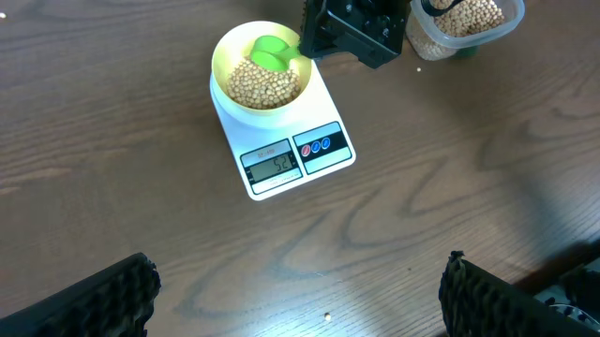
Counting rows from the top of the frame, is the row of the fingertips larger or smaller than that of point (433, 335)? smaller
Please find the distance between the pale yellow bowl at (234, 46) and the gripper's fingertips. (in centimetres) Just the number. 35
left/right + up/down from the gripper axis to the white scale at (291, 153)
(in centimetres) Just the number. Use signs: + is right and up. (-1, -8)
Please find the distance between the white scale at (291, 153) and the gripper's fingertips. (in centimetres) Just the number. 31
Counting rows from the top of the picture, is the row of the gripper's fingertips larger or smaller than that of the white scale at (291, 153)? larger
